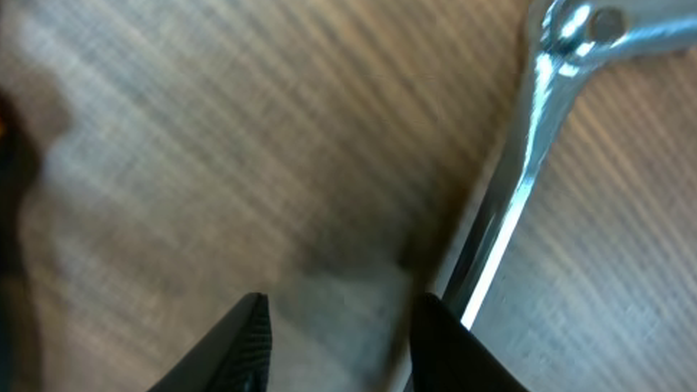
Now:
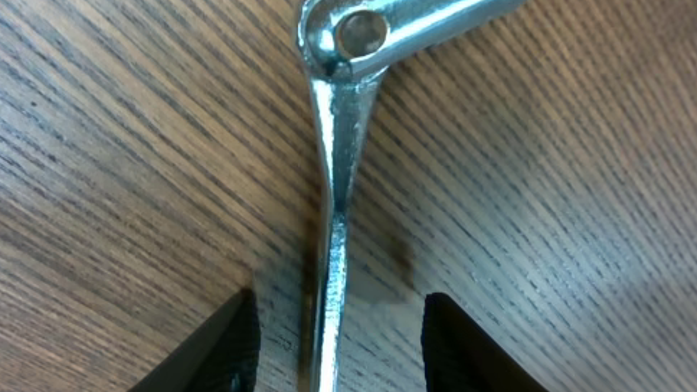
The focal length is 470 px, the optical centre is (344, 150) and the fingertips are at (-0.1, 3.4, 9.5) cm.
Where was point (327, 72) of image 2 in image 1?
[562, 53]
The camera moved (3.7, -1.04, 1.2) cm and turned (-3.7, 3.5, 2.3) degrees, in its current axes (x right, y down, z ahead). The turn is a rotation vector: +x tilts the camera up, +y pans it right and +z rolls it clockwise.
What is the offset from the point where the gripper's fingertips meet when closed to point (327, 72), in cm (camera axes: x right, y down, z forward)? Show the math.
Match in image 1: (562, 53)
Lens distortion: small
With the camera's turn undone = (562, 53) rotated by (3.7, -3.5, -2.3) degrees = (527, 16)
Shift in x = 527 - 327 = 200 px
Pixels from centre = 527 - 344 = 183 px
Depth = (focal length * move right - pixels from centre * move ahead) / shift = (470 * 3.7 - 183 * 1.2) / 200 = (1739 - 219.6) / 200 = 1519.4 / 200 = 7.6 cm
Right of the camera = (x - centre x) * depth / focal length = (327 - 344) * 7.6 / 470 = -0.3 cm
Down from the camera = (y - centre y) * depth / focal length = (72 - 150) * 7.6 / 470 = -1.3 cm
Offset = (right, down, depth) - fingertips = (-0.3, -1.3, 7.6) - (-0.1, 3.4, 9.5) = (-0.2, -4.7, -1.9) cm
Would closing now pinch that exact spot? no
